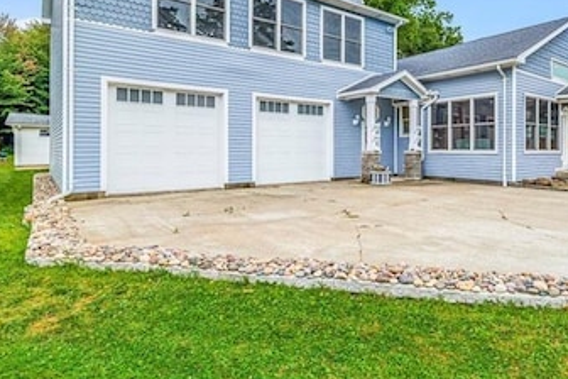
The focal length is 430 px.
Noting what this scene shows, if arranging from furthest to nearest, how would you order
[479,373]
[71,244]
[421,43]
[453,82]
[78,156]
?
[421,43], [453,82], [78,156], [71,244], [479,373]

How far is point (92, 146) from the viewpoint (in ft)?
30.5

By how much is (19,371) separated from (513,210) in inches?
269

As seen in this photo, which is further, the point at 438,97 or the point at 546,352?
the point at 438,97

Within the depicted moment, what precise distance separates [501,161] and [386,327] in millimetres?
10008

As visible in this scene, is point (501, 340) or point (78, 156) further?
point (78, 156)

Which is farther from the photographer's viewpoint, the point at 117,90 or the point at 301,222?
the point at 117,90

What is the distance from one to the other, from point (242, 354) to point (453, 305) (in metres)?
1.56

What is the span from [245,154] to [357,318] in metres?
8.24

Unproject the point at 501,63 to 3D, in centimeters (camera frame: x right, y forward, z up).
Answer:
(594, 1051, 343)

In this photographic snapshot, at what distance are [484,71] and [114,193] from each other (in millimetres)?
9824

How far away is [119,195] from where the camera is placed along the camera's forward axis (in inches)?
380

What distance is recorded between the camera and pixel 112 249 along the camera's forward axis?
488cm

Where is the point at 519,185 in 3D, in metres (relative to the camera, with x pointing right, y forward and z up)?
(6.63, 11.00, 0.09)

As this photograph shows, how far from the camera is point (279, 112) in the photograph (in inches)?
453

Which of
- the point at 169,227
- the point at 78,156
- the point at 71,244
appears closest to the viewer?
the point at 71,244

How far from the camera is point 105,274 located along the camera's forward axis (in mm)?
4256

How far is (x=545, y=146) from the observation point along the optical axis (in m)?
11.8

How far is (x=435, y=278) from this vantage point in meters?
3.53

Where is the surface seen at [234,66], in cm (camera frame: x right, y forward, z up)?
(-109, 1060, 299)

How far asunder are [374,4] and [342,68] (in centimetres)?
1127

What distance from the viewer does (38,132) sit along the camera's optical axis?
21961 mm

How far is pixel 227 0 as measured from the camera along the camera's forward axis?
10.4 m
